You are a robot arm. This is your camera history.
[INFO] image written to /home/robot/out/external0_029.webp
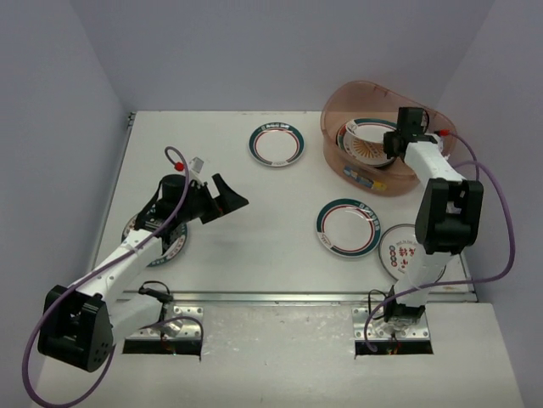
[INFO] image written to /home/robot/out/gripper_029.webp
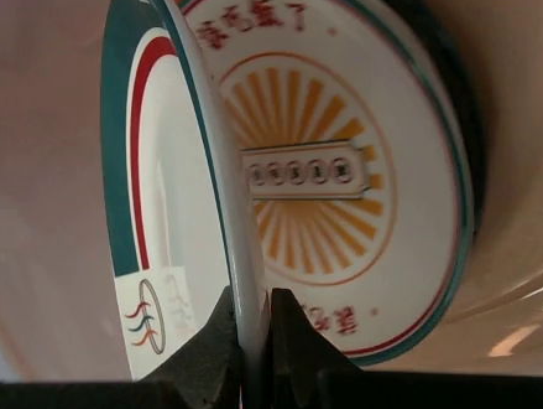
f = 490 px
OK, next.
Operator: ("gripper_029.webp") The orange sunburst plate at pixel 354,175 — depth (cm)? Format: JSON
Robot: {"answer_cm": 22.6}
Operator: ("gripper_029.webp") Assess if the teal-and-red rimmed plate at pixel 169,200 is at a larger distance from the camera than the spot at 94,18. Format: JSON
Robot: {"answer": false}
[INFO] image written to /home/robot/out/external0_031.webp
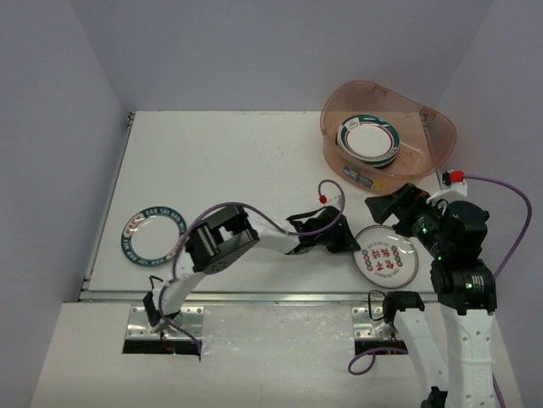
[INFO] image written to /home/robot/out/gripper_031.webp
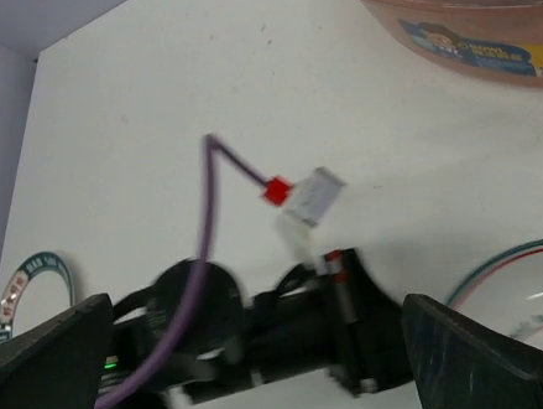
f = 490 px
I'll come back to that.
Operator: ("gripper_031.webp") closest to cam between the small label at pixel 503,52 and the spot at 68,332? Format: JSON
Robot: {"answer": "spot at 68,332"}
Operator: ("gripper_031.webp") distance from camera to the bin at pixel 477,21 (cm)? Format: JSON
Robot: {"answer_cm": 31.8}
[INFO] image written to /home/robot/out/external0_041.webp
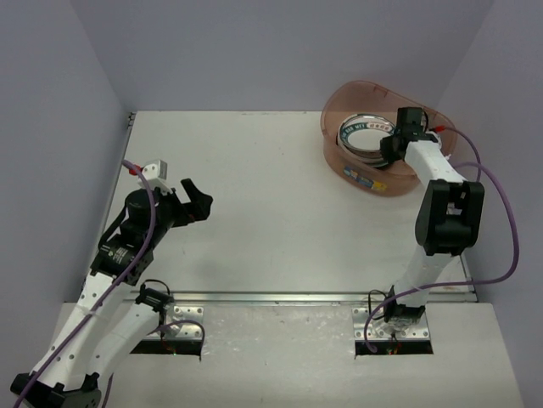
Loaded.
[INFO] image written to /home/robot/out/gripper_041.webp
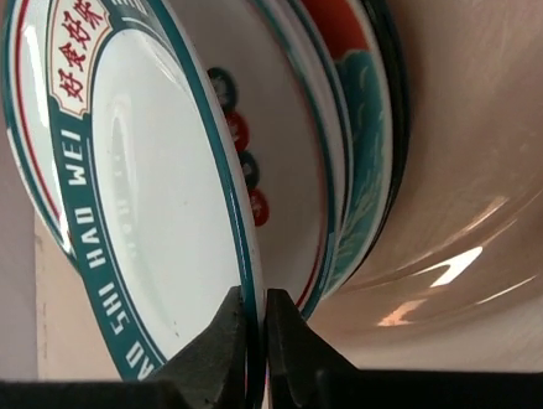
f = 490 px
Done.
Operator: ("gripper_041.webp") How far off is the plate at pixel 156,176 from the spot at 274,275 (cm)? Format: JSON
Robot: {"answer_cm": 6.2}
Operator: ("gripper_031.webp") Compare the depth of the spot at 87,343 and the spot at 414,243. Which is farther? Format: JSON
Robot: {"answer": "spot at 414,243"}
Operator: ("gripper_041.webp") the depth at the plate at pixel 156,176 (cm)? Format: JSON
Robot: {"answer_cm": 19.3}
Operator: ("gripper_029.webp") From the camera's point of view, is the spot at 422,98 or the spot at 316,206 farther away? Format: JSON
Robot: {"answer": "spot at 316,206"}
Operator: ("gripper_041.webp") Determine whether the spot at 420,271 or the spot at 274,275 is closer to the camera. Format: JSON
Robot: {"answer": "spot at 274,275"}
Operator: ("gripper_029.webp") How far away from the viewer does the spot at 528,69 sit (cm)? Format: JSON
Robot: {"answer_cm": 20.2}
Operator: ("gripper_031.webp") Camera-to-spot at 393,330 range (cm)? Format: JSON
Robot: {"answer_cm": 31.1}
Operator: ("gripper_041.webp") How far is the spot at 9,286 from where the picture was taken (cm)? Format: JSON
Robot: {"answer_cm": 46.0}
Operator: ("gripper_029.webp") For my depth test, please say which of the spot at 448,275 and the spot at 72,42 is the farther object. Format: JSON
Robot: {"answer": "spot at 72,42"}
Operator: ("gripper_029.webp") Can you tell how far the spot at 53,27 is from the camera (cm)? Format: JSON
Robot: {"answer_cm": 28.7}
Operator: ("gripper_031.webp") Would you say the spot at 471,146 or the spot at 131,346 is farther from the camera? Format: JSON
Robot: {"answer": "spot at 471,146"}
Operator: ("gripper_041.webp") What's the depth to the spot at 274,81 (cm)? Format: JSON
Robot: {"answer_cm": 16.4}
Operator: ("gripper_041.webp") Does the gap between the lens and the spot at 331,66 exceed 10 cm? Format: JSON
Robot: {"answer": true}
